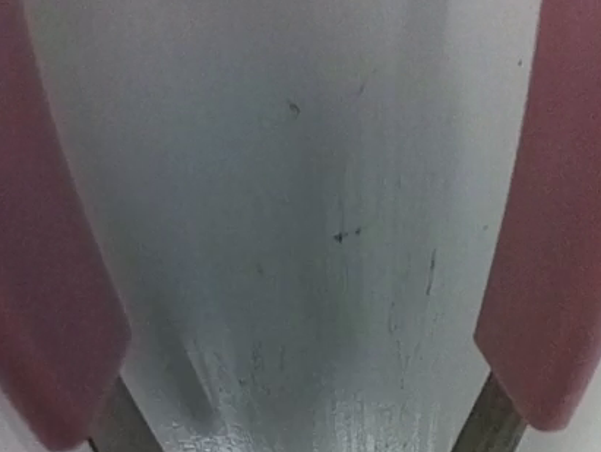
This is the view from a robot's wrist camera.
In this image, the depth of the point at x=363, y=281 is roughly 4 inches.
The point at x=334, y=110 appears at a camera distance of 3 inches.
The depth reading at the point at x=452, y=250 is 4 inches.
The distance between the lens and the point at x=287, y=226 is 3 inches.
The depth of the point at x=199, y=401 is 4 inches.
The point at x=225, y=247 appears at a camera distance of 3 inches.
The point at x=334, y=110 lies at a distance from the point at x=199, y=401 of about 2 inches.
